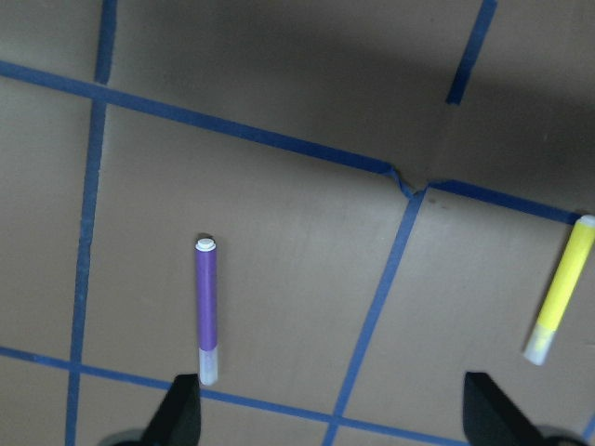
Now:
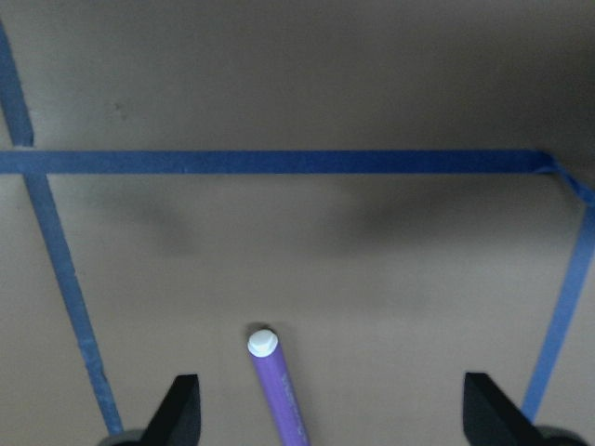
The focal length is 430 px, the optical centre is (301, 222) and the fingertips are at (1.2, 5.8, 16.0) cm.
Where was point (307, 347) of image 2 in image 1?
[232, 258]
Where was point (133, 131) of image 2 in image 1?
[169, 92]
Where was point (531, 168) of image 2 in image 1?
[380, 171]
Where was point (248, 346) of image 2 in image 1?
[196, 244]
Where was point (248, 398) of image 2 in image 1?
[184, 289]
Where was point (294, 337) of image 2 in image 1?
[225, 250]
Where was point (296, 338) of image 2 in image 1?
[227, 251]
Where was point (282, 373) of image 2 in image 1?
[212, 269]
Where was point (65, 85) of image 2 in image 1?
[139, 56]
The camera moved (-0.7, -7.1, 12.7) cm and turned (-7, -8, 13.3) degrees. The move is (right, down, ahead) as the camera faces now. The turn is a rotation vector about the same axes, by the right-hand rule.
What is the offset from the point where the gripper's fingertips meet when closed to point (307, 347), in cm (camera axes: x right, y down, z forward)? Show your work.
Same point in image 1: (232, 258)
Lens distortion: small
Without the rotation = (232, 258) rotated by (7, 8, -13.3) degrees = (296, 213)
Parallax in y = 213 - 347 = -134 px
Pixels from centre = 213 - 222 = -9 px
Depth = (focal length × move down - pixels from centre × move ahead) / parallax = (430 × (-7.1) - (-9) × 12.7) / (-134) = (-3053 - (-114.3)) / (-134) = -2938.7 / (-134) = 21.9 cm
Right of the camera = (x - centre x) × depth / focal length = (307 - 301) × 21.9 / 430 = 0.3 cm
Down from the camera = (y - centre y) × depth / focal length = (347 - 222) × 21.9 / 430 = 6.4 cm
From the fingertips = (right, down, depth) - fingertips = (0.3, 6.4, 21.9) - (1.2, 5.8, 16.0) = (-0.9, 0.6, 5.9) cm
Between the fingers? no
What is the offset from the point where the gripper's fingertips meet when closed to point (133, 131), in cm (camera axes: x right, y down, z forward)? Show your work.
Same point in image 1: (169, 92)
Lens distortion: small
Without the rotation = (169, 92) rotated by (7, 8, -13.3) degrees = (196, 67)
Parallax in y = 67 - 131 = -64 px
Pixels from centre = 67 - 222 = -155 px
Depth = (focal length × move down - pixels from centre × move ahead) / parallax = (430 × (-7.1) - (-155) × 12.7) / (-64) = (-3053 - (-1968.5)) / (-64) = -1084.5 / (-64) = 16.9 cm
Right of the camera = (x - centre x) × depth / focal length = (133 - 301) × 16.9 / 430 = -6.6 cm
Down from the camera = (y - centre y) × depth / focal length = (131 - 222) × 16.9 / 430 = -3.6 cm
From the fingertips = (right, down, depth) - fingertips = (-6.6, -3.6, 16.9) - (1.2, 5.8, 16.0) = (-7.8, -9.4, 0.9) cm
Between the fingers? no
